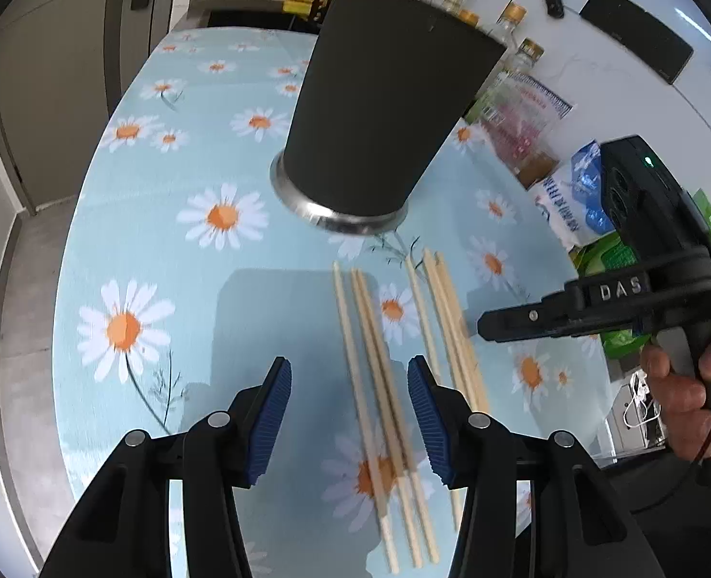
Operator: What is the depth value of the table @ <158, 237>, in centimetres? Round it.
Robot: 16
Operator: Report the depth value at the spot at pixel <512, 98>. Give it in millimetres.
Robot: 297
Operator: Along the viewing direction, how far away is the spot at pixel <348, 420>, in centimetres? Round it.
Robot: 15
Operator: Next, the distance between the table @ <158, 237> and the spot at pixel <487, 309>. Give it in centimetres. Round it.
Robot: 25
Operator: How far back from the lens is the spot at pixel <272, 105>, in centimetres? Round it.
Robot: 28
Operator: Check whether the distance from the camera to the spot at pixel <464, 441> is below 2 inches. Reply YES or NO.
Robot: NO
